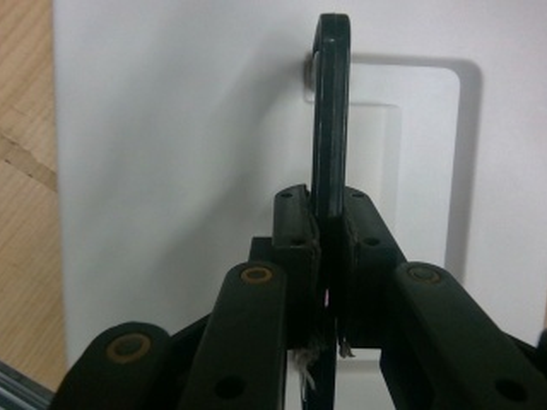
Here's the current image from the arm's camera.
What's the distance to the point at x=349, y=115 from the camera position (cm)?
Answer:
15.0 centimeters
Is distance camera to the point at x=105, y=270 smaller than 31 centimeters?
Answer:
Yes
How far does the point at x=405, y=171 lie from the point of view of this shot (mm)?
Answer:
153 millimeters
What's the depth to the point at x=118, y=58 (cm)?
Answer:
14.9 centimeters
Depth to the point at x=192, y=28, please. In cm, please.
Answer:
14.7 centimeters
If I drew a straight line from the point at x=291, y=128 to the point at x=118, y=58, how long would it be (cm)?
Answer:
7.4 centimeters
